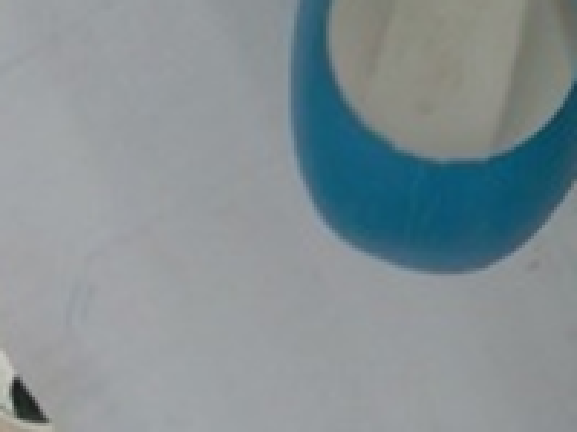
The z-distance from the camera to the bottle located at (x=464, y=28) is 11.4cm.
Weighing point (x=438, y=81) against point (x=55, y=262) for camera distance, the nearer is point (x=438, y=81).
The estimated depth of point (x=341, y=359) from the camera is 35.0cm.
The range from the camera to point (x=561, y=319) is 32.6cm.
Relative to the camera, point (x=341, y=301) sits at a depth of 34.3cm.
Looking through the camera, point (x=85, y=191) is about 35.3cm away.
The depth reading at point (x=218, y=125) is 33.3cm.
